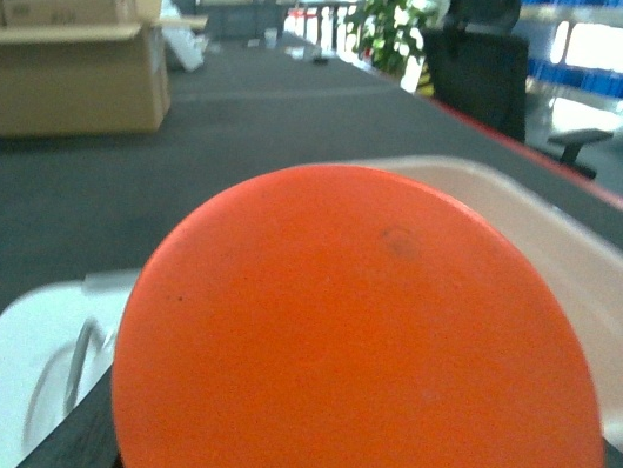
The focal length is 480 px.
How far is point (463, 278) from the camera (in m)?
0.065
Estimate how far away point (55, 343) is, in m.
0.469
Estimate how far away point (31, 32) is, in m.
1.044
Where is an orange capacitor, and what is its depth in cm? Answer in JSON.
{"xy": [359, 322], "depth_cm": 6.2}
